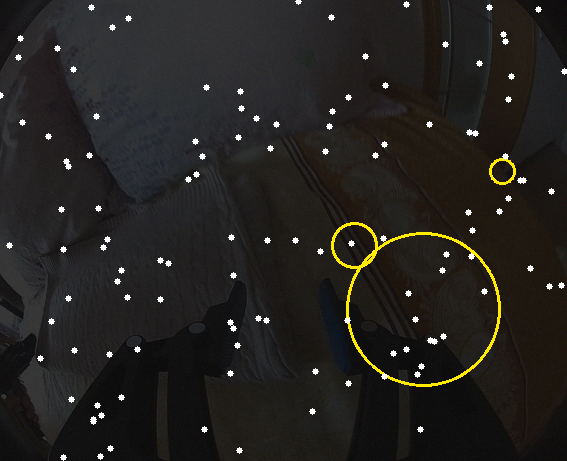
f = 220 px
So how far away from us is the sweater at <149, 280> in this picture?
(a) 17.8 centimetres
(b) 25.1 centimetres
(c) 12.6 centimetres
(a)
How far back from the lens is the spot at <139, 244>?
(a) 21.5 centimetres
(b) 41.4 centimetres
(a)
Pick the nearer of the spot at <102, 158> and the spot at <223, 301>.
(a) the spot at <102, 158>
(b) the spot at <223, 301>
(b)
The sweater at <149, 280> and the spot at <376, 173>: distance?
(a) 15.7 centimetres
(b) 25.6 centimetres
(b)
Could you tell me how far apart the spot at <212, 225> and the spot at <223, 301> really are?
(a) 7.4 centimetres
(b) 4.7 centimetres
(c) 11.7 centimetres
(a)
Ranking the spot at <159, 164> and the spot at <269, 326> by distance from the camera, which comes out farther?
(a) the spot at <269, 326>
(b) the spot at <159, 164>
(b)
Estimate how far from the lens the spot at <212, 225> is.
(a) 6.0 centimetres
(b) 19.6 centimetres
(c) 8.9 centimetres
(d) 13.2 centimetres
(b)
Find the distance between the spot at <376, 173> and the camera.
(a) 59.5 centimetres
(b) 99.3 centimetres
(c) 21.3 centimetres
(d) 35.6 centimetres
(c)
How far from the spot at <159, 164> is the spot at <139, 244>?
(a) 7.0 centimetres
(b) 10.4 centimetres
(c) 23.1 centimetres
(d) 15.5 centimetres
(b)
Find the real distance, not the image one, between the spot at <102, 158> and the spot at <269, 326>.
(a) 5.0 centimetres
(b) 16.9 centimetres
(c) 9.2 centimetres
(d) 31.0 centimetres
(d)
